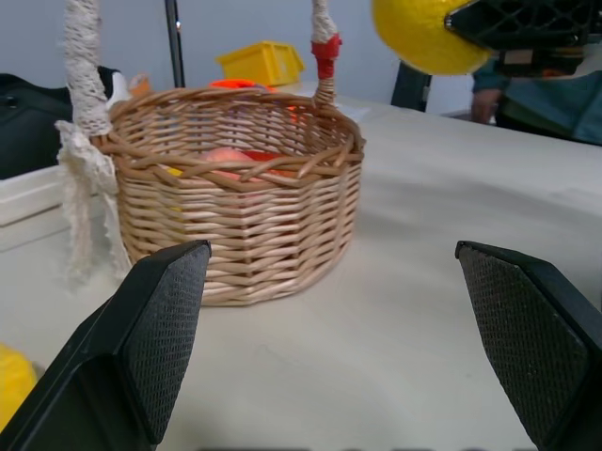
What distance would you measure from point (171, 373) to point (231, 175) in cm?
14.4

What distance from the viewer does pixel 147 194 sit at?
0.685 ft

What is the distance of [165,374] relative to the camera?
0.234 feet

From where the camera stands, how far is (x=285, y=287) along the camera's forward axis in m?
0.252

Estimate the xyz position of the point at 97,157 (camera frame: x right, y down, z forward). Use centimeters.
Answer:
(-11.5, -3.9, 20.8)

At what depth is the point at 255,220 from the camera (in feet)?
0.720

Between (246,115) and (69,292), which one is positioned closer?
(69,292)

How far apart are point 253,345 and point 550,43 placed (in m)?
0.214

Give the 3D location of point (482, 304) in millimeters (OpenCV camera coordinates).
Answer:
(45, 19, 91)

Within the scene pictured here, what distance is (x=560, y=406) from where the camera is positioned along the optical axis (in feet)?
0.206

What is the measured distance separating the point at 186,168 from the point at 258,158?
14.6 centimetres

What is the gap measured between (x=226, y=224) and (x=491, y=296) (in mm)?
158

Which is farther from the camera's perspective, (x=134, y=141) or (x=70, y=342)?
(x=134, y=141)

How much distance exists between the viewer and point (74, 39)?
195 mm

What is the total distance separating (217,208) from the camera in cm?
21.1

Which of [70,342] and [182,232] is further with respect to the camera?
[182,232]

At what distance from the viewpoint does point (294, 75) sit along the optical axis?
0.846 m

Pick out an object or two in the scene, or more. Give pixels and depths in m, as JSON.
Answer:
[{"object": "basket", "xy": [245, 216], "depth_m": 0.216}]
